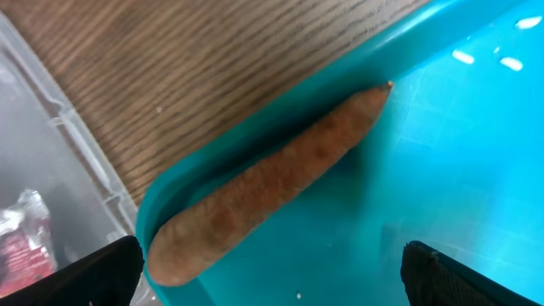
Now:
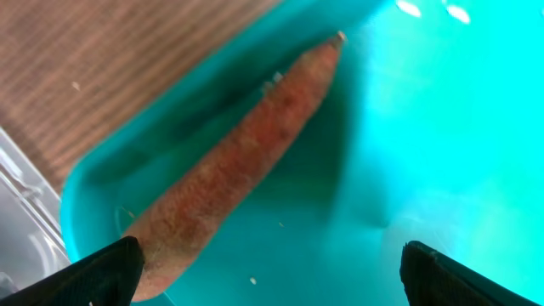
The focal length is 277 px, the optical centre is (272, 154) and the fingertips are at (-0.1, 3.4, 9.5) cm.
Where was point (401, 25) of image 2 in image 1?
[452, 71]
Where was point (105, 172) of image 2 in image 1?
[183, 183]
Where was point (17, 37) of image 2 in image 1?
[117, 69]
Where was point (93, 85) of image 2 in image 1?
[173, 110]
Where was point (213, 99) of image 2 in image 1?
[277, 128]
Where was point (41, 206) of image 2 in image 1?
[121, 209]
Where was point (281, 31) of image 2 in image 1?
[344, 76]
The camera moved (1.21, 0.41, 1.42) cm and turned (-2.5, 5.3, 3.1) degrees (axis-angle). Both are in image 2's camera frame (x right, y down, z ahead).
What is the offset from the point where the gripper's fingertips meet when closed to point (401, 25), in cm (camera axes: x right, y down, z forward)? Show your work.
In image 1: (452, 71)
Lens distortion: small
Corrected for the turn = (452, 71) rotated by (2.5, -5.3, -3.1) degrees = (415, 54)
Parallax in y = 54 - 25 = 29 px
Pixels from centre = 54 - 154 = -100 px
Depth = (focal length * move down - pixels from centre * move ahead) / parallax = (277 * 0.41 - (-100) * 1.42) / 29 = (113.57 - (-142)) / 29 = 255.57 / 29 = 8.8 cm
Right of the camera = (x - centre x) * depth / focal length = (401 - 272) * 8.8 / 277 = 4.1 cm
Down from the camera = (y - centre y) * depth / focal length = (25 - 154) * 8.8 / 277 = -4.1 cm
From the fingertips = (right, down, depth) - fingertips = (4.1, -4.1, 8.8) - (-0.1, 3.4, 9.5) = (4.2, -7.5, -0.7) cm
Would the fingertips close on that exact spot? no
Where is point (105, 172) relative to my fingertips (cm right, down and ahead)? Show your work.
In image 1: (183, 183)
Lens distortion: small
Corrected for the turn = (183, 183) rotated by (2.5, -5.3, -3.1) degrees = (156, 177)
Parallax in x = 156 - 105 = 51 px
Pixels from centre = 156 - 272 = -116 px
Depth = (focal length * move right - pixels from centre * move ahead) / parallax = (277 * 1.21 - (-116) * 1.42) / 51 = (335.17 - (-164.72)) / 51 = 499.89 / 51 = 9.8 cm
Right of the camera = (x - centre x) * depth / focal length = (105 - 272) * 9.8 / 277 = -5.9 cm
Down from the camera = (y - centre y) * depth / focal length = (172 - 154) * 9.8 / 277 = 0.6 cm
From the fingertips = (right, down, depth) - fingertips = (-5.9, 0.6, 9.8) - (-0.1, 3.4, 9.5) = (-5.8, -2.8, 0.3) cm
Would the fingertips close on that exact spot? no
